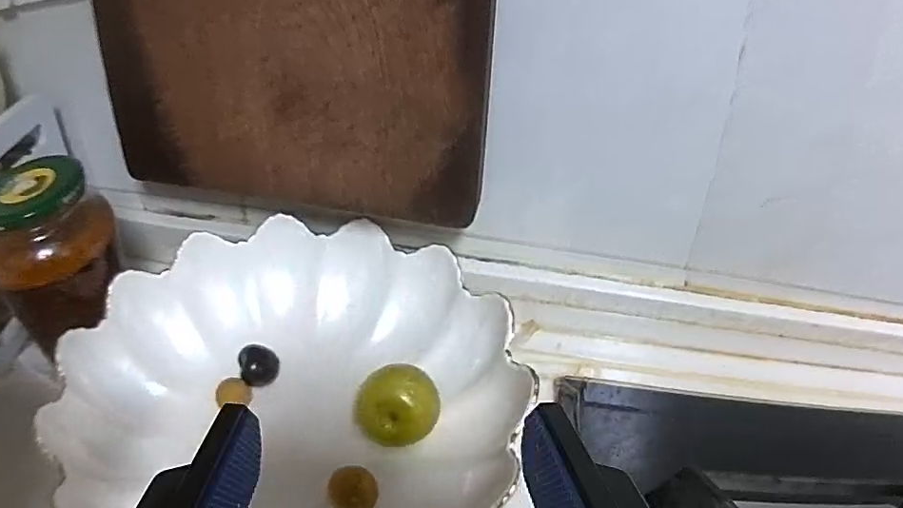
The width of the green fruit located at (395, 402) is 4.9 centimeters.
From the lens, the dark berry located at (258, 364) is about 36.7 centimeters away.
